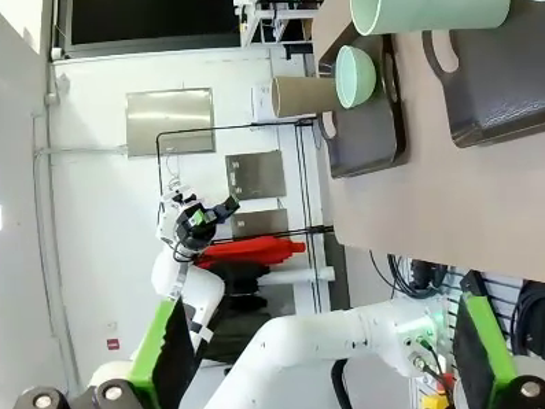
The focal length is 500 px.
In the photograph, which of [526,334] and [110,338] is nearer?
[526,334]

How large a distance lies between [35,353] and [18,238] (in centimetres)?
81.2

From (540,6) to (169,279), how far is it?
3.360 feet

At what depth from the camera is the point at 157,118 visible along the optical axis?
419.8 cm

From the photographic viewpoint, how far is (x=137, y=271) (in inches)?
161.86

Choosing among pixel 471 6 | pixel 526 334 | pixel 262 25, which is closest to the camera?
pixel 471 6

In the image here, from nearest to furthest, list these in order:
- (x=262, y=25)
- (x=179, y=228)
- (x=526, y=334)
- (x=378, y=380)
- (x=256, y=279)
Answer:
(x=526, y=334) → (x=179, y=228) → (x=378, y=380) → (x=262, y=25) → (x=256, y=279)

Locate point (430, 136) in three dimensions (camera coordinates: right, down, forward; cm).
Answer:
(23.0, -9.9, 69.9)

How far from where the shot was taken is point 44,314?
344.7 centimetres

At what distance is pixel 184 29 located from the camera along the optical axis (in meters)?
4.142

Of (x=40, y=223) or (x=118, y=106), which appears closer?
(x=40, y=223)

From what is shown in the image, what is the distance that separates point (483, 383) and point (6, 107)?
3624mm

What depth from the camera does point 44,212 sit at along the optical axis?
145.21 inches

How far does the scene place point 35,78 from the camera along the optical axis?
3.627 meters

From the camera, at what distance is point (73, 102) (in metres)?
4.038

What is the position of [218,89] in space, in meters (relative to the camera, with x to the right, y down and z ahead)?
(-0.483, -1.008, 4.320)

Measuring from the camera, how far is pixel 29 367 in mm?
3026

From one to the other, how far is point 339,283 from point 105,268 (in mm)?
2021

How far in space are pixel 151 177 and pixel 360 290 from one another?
1961 mm

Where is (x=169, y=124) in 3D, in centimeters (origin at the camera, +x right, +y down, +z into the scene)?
(-89.7, -68.5, 421.9)

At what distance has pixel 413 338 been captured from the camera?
1.020 metres

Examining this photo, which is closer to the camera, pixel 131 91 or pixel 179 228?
pixel 179 228

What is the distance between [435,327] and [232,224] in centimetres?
338.8
